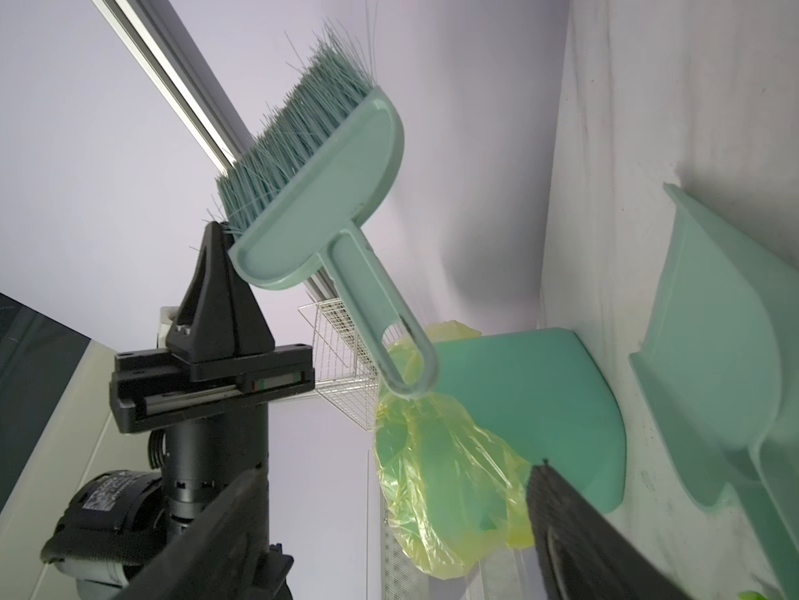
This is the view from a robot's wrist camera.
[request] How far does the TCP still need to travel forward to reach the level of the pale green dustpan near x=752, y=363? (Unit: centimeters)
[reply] Roughly 7.6 centimeters.
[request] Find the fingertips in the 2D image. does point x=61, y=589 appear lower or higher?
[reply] Lower.
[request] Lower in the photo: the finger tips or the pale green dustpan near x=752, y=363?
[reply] The finger tips.
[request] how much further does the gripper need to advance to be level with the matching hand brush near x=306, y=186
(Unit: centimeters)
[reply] Roughly 12.2 centimeters.
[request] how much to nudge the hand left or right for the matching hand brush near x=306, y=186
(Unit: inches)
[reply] 1.8 inches left.
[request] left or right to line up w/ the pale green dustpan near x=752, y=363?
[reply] Right.
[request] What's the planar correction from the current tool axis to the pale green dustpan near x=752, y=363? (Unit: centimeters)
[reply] 18.7 centimeters right, then 2.3 centimeters down.
